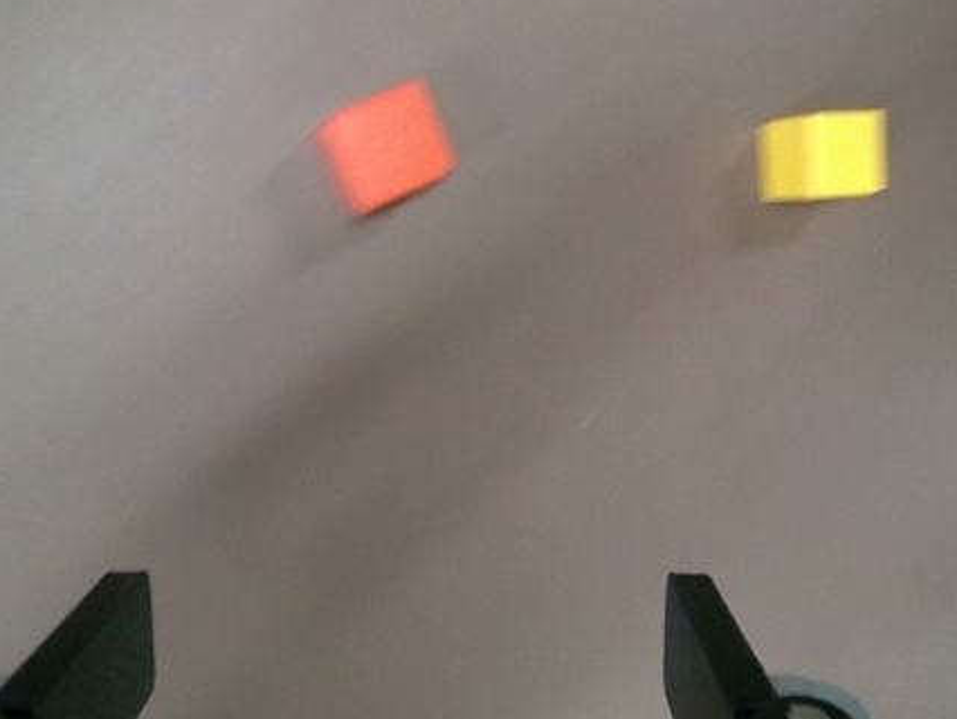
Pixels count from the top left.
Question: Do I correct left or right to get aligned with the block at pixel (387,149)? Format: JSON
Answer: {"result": "left"}

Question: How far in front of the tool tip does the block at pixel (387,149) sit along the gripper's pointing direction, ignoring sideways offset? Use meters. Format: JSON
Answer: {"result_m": 0.286}

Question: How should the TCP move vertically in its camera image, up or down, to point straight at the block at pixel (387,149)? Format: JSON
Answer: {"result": "up"}

